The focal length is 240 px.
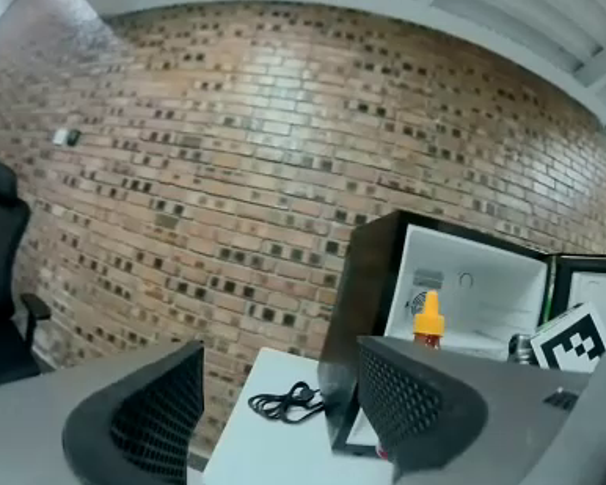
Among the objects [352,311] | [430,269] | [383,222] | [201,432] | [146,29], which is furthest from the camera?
[146,29]

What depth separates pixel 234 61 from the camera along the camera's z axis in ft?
3.086

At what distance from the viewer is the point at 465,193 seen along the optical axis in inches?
35.67

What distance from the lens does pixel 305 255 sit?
2.934 ft

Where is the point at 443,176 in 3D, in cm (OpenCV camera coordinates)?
(59.8, -26.8, 91.0)

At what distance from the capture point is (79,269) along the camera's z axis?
0.890 metres

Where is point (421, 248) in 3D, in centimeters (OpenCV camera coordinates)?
(28.8, 1.8, 55.2)

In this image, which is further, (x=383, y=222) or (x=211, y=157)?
(x=211, y=157)

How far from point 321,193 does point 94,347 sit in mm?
1295

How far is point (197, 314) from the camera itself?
0.884 m

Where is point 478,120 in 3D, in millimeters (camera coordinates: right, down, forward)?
(863, -570, 929)

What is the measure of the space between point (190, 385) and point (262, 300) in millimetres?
831

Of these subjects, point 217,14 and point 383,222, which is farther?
point 217,14

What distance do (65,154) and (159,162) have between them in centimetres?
72.4

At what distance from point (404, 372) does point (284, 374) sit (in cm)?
73.2

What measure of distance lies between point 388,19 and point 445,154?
0.864 m

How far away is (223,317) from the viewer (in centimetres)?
88.3

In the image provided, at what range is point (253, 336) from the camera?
87.9 cm

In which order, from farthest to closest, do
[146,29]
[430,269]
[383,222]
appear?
[146,29], [430,269], [383,222]

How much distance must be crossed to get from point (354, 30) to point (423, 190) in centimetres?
91.6

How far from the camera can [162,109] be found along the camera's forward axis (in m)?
0.927

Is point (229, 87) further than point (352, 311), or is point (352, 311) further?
point (229, 87)

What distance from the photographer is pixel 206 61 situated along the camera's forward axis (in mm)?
941
